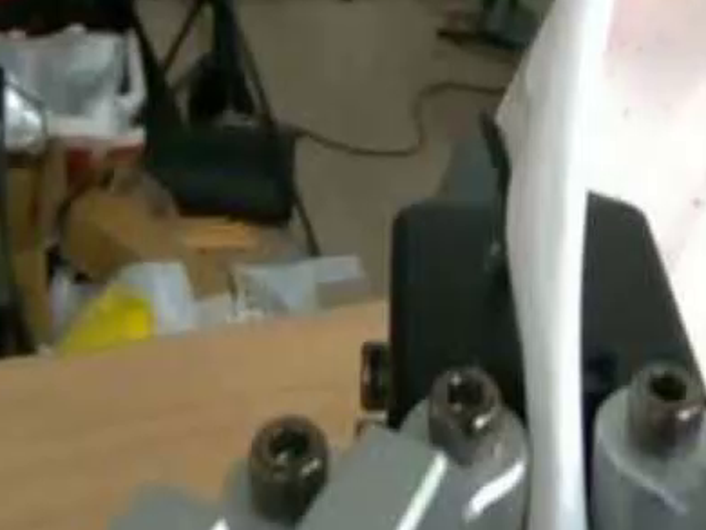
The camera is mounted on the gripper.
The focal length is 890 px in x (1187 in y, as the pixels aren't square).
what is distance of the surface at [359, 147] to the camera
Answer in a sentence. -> The distance from the camera to the surface at [359, 147] is 7.9 ft.
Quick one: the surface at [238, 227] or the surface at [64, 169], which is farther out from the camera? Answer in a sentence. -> Between the surface at [64, 169] and the surface at [238, 227], the object deeper in the scene is the surface at [238, 227].
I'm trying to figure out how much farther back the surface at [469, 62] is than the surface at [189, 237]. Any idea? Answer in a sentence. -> From the viewpoint, the surface at [469, 62] is farther than the surface at [189, 237] by approximately 2.8 ft.
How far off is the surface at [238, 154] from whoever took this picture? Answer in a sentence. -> The range from the camera to the surface at [238, 154] is 6.7 ft.
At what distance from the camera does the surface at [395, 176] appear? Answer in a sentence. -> The distance between the lens and the surface at [395, 176] is 7.6 ft.
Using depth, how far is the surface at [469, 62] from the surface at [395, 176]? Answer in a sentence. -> The distance separating the surface at [469, 62] and the surface at [395, 176] is roughly 2.1 ft.
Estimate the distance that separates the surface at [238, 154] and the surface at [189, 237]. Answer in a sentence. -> Going straight from the surface at [238, 154] to the surface at [189, 237] covers 0.7 ft.
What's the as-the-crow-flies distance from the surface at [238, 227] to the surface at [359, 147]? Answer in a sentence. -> distance from the surface at [238, 227] to the surface at [359, 147] is roughly 1.6 ft
